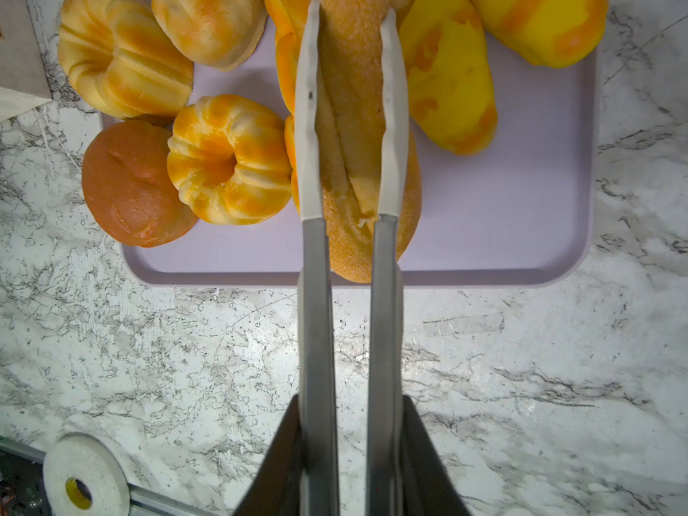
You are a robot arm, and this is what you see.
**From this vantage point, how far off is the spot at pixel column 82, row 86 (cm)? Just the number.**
21.9

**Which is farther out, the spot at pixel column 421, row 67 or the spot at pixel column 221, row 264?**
spot at pixel column 221, row 264

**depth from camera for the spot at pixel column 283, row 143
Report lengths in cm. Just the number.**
19.9

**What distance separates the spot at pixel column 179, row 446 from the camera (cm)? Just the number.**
32.2

